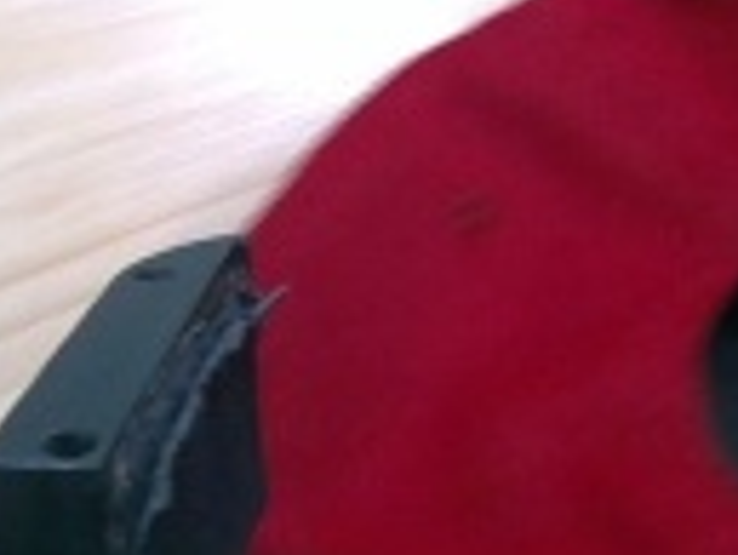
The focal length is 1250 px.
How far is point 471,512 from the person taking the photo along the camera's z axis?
0.596 feet

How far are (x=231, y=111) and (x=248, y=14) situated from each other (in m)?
0.032

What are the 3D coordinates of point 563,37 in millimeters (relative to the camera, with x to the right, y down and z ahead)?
(36, -44, 226)

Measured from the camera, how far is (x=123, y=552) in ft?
0.234

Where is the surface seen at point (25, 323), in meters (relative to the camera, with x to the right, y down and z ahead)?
(-0.060, 0.008, 0.222)

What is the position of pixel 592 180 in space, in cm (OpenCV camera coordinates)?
(4.0, -1.7, 21.9)

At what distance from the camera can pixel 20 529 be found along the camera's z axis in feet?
0.230

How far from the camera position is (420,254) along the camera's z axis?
208 mm

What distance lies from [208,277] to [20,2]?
0.675 ft

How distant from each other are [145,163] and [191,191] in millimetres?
12

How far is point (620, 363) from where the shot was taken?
0.658ft

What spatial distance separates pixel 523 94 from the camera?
0.222 metres

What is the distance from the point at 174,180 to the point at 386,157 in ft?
0.174

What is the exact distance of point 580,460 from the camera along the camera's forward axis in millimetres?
187

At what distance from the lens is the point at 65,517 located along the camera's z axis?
7.0cm

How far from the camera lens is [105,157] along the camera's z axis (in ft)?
0.818
